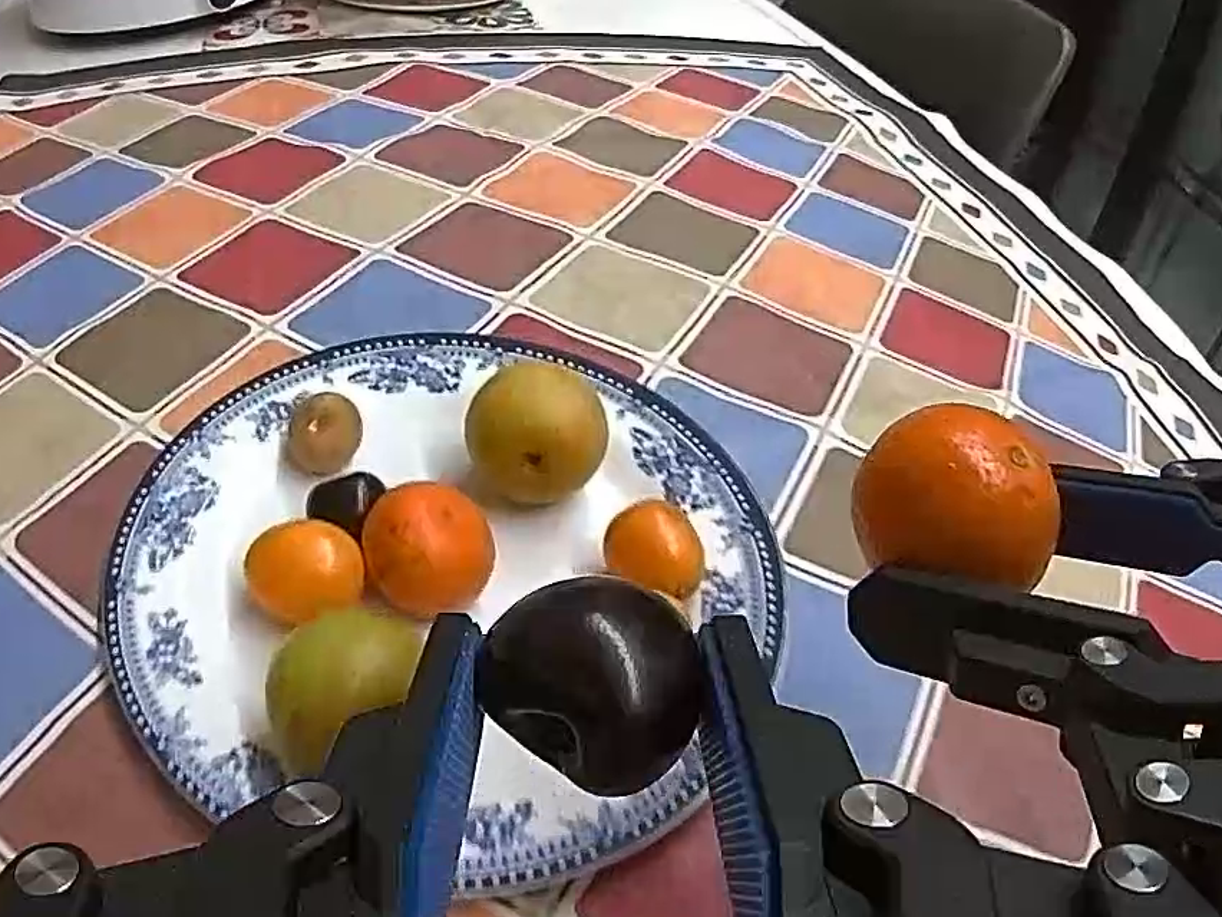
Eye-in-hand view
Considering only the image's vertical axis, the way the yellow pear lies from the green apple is up.
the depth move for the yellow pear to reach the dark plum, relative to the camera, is closer
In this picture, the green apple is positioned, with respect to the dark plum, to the left.
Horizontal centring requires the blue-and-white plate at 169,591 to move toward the right.
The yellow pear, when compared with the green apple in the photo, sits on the right.
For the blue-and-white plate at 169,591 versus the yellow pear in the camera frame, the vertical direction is down.
